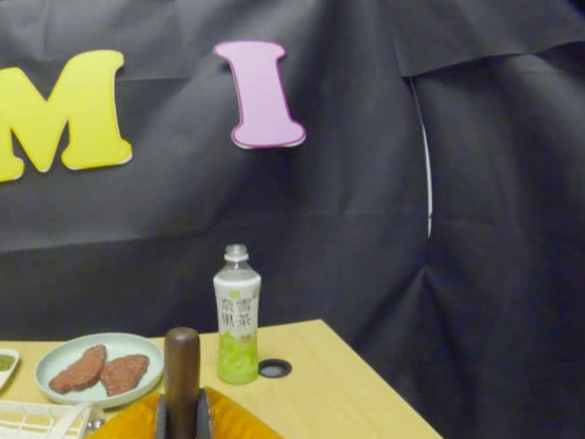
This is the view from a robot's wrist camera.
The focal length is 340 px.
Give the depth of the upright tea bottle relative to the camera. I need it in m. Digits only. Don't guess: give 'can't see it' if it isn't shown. 0.397
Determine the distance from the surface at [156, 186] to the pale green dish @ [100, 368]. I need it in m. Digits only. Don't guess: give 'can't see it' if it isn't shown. 0.406
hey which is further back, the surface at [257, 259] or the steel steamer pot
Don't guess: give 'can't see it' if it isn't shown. can't see it
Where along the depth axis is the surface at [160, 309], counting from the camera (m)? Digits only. 0.638
